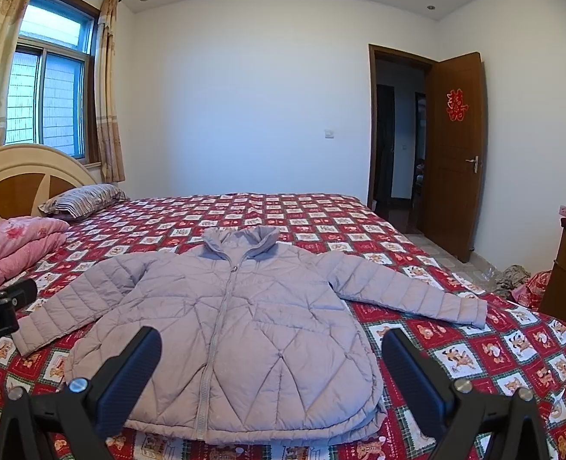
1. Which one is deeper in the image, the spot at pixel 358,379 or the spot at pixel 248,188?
The spot at pixel 248,188.
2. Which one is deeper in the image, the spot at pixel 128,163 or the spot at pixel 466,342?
The spot at pixel 128,163.
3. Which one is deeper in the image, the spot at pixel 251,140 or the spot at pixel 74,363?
The spot at pixel 251,140.
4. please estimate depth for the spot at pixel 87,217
About 1.25 meters.
